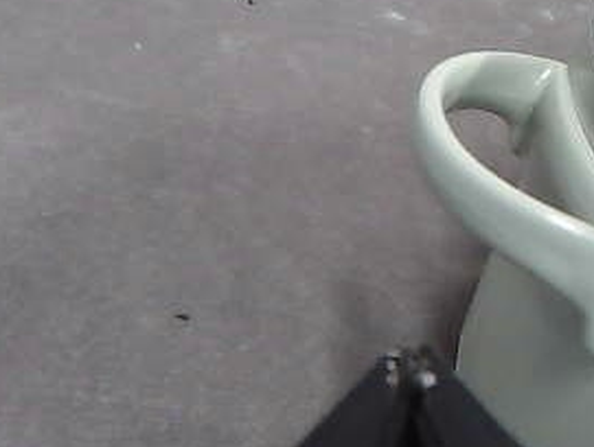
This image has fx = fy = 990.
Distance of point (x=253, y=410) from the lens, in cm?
29
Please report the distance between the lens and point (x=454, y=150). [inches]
8
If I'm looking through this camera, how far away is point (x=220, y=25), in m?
0.48
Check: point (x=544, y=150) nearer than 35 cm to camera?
Yes
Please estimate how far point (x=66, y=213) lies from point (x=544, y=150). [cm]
19
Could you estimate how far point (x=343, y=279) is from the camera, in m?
0.34
